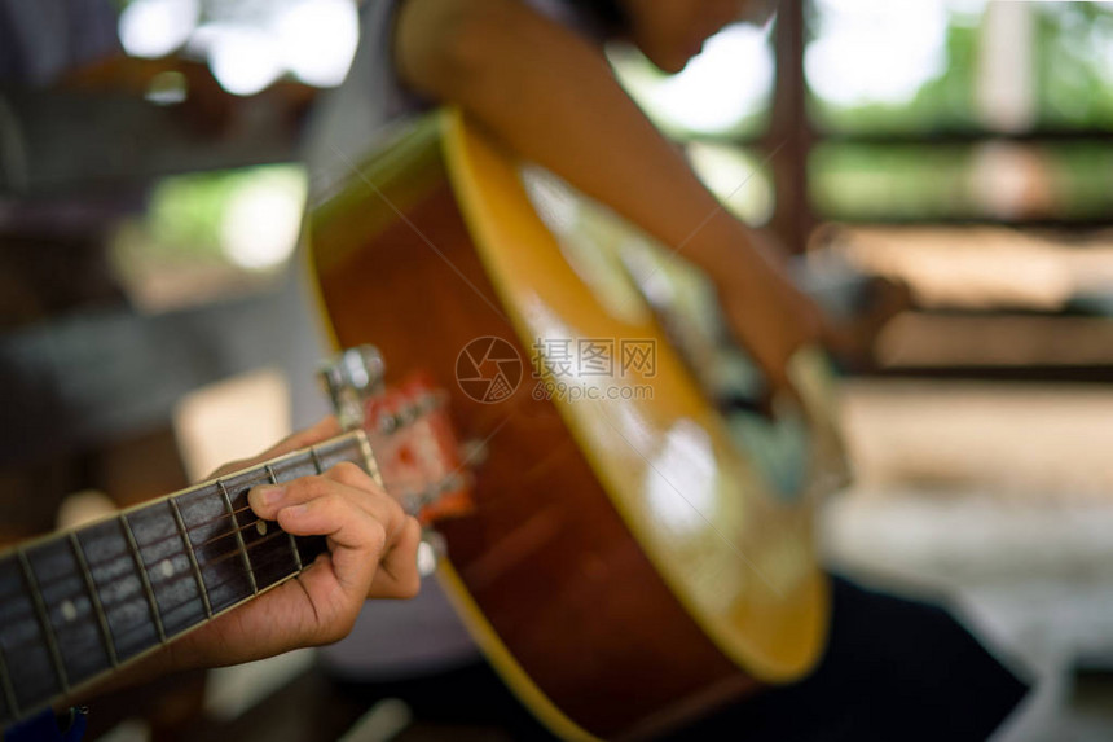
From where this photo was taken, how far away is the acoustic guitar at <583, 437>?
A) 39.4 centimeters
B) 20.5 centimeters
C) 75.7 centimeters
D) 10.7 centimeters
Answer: C)
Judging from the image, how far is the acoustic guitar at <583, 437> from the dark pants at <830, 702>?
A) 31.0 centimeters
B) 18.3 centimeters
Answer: A)
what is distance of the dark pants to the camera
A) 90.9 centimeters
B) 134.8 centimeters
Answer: A)
